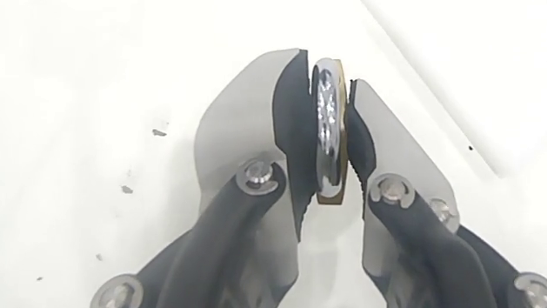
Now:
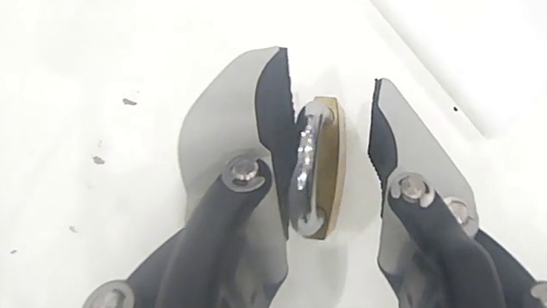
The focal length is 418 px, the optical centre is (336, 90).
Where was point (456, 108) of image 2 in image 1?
[470, 147]
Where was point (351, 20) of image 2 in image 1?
[374, 58]
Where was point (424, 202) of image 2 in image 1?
moved
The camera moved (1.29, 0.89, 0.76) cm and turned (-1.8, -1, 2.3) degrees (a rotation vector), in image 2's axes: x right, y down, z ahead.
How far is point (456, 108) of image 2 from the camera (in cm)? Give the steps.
Match in image 1: (470, 147)
Lens distortion: small
Without the rotation = (470, 147) rotated by (1.8, 1, -2.3) degrees = (480, 128)
Parallax in x = 480 - 456 = 24 px
Pixels from centre = 480 - 336 = 144 px
Depth = (focal length * move right - pixels from centre * move ahead) / parallax = (418 * 1.29 - 144 * 0.76) / 24 = (539.22 - 109.44) / 24 = 429.78 / 24 = 17.9 cm
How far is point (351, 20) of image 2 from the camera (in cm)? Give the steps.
Match in image 1: (374, 58)
Lens distortion: small
Without the rotation = (374, 58) rotated by (1.8, 1, -2.3) degrees = (380, 43)
Parallax in x = 380 - 351 = 29 px
Pixels from centre = 380 - 336 = 44 px
Depth = (focal length * move right - pixels from centre * move ahead) / parallax = (418 * 1.29 - 44 * 0.76) / 29 = (539.22 - 33.44) / 29 = 505.78 / 29 = 17.4 cm
